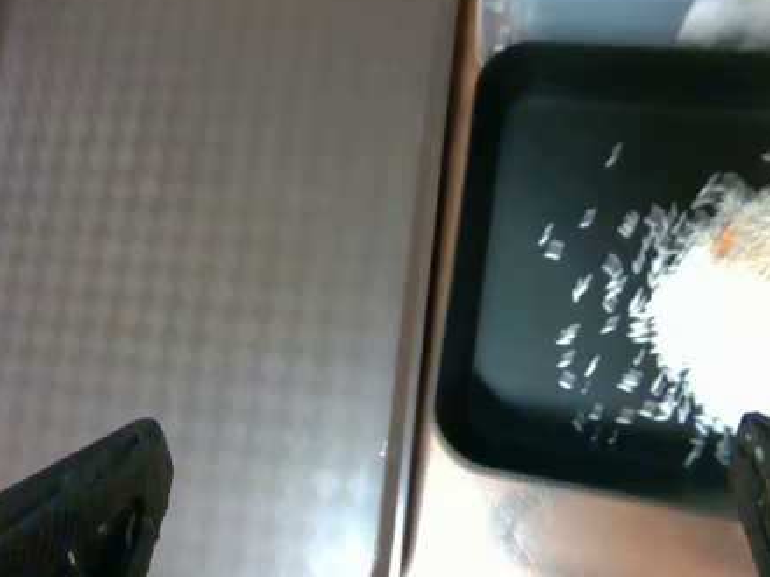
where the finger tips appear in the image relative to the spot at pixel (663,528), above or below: above
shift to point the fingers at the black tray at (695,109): right 121mm, then up 24mm
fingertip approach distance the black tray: 205mm
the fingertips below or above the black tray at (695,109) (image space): below
